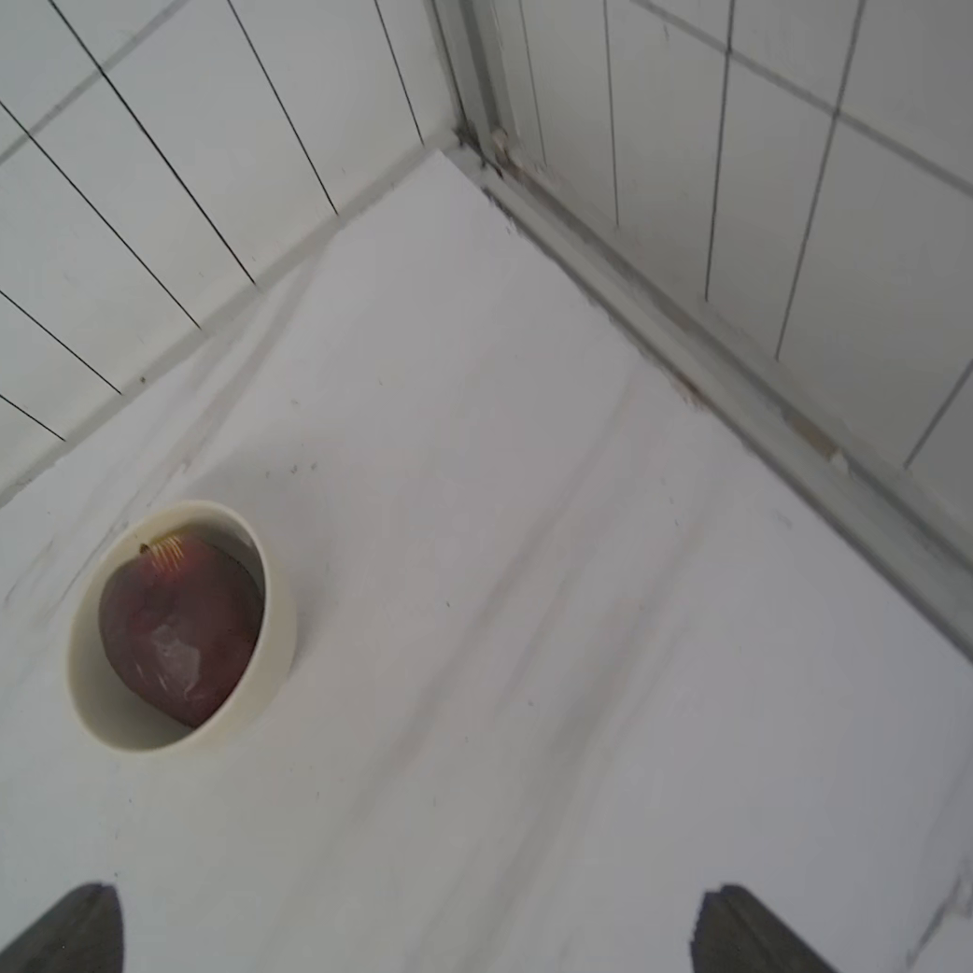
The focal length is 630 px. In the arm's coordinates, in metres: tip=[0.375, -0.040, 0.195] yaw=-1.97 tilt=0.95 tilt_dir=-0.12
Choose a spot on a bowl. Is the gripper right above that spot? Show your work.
Bowl: at (120, 717)
Spot straight below the gripper: (573, 894)
Gap right in the image ≈ -0.190 m
Gap up in the image ≈ 0.065 m
Image right, in the arm's axes = (cos(yaw), sin(yaw)) = (cos(-1.97), sin(-1.97)) = (-0.389, -0.921)
Image up, in the arm's axes = (-sin(yaw), cos(yaw)) = (0.921, -0.389)
Move = gap right × image right + gap up × image up = -0.190 × (-0.389, -0.921) + 0.065 × (0.921, -0.389) = (0.134, 0.150) m
Target = tip + move = (0.375, -0.040) + (0.134, 0.150) = (0.509, 0.110) m
Length of the move = √(0.134² + 0.150²) = 0.201 m
Lined up (within 0.02 m)? 0.201 ≥ 0.02, so no
